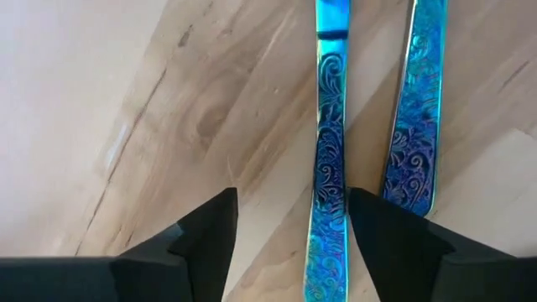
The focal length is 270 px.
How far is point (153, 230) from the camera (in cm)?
13.1
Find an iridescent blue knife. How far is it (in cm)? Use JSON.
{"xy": [411, 162], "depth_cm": 10.2}
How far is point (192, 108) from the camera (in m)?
0.114
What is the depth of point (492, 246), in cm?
10.7
